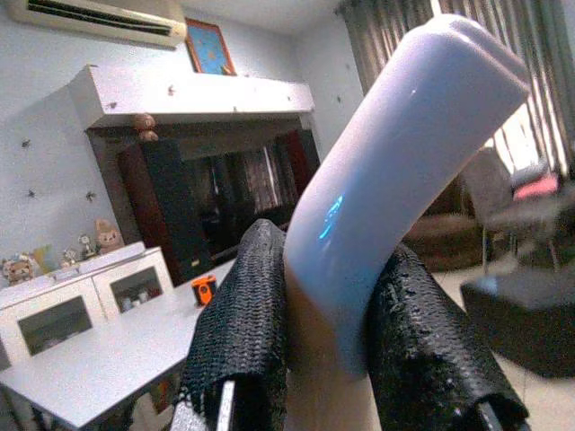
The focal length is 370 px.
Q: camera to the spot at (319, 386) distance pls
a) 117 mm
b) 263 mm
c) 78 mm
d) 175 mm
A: c
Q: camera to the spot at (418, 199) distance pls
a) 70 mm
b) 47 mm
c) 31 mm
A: a
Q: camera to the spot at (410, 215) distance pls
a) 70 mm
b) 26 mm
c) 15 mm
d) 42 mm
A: a
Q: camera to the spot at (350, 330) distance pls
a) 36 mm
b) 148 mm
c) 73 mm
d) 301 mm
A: c
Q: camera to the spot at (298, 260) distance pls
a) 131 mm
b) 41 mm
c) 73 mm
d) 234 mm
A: c
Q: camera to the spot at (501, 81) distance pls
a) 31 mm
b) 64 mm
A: b
